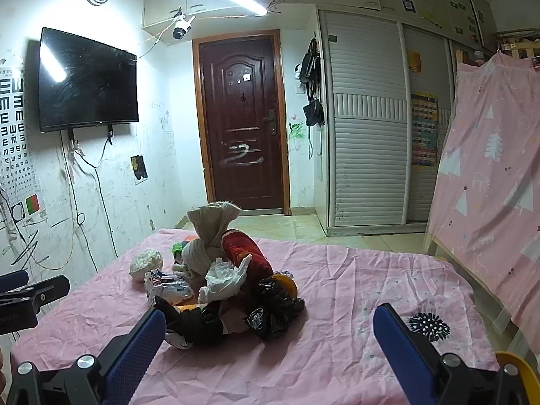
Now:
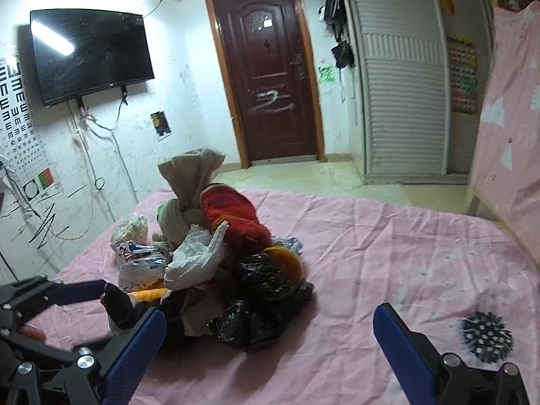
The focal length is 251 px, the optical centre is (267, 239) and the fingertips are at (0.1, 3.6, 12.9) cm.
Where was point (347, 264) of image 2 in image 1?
[324, 288]
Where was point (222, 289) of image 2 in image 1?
[243, 301]
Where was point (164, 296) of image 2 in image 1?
[202, 306]
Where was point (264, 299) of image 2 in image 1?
[276, 305]
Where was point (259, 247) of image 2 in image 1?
[268, 274]
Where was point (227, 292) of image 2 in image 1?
[248, 303]
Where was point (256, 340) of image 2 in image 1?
[274, 331]
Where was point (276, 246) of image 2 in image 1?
[278, 274]
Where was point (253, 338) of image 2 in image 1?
[272, 329]
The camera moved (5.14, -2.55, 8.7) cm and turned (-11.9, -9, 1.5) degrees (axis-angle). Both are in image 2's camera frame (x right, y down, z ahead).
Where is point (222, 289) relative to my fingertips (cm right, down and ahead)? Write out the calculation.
In image 1: (243, 301)
Lens distortion: small
Without the rotation = (243, 301) rotated by (11.9, 9, -1.5) degrees = (284, 248)
Disparity in x = 284 - 222 = 62 px
Pixels from centre = 284 - 267 = 17 px
Depth = (focal length * move right - pixels from centre * move ahead) / disparity = (251 * 5.14 - 17 * 8.7) / 62 = (1290.14 - 147.9) / 62 = 1142.24 / 62 = 18.4 cm
Right of the camera = (x - centre x) * depth / focal length = (222 - 267) * 18.4 / 251 = -3.3 cm
Down from the camera = (y - centre y) * depth / focal length = (289 - 239) * 18.4 / 251 = 3.7 cm
From the fingertips = (right, down, depth) - fingertips = (-3.3, 3.7, 18.4) - (0.1, 3.6, 12.9) = (-3.4, 0.1, 5.5) cm
Between the fingers? no
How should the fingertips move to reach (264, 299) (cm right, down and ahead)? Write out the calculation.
In image 1: (276, 305)
Lens distortion: small
Without the rotation = (276, 305) rotated by (11.9, 9, -1.5) degrees = (316, 251)
Disparity in x = 316 - 264 = 52 px
Pixels from centre = 316 - 267 = 49 px
Depth = (focal length * move right - pixels from centre * move ahead) / disparity = (251 * 5.14 - 49 * 8.7) / 52 = (1290.14 - 426.3) / 52 = 863.84 / 52 = 16.6 cm
Right of the camera = (x - centre x) * depth / focal length = (264 - 267) * 16.6 / 251 = -0.2 cm
Down from the camera = (y - centre y) * depth / focal length = (299 - 239) * 16.6 / 251 = 4.0 cm
From the fingertips = (right, down, depth) - fingertips = (-0.2, 4.0, 16.6) - (0.1, 3.6, 12.9) = (-0.3, 0.4, 3.7) cm
Between the fingers? no
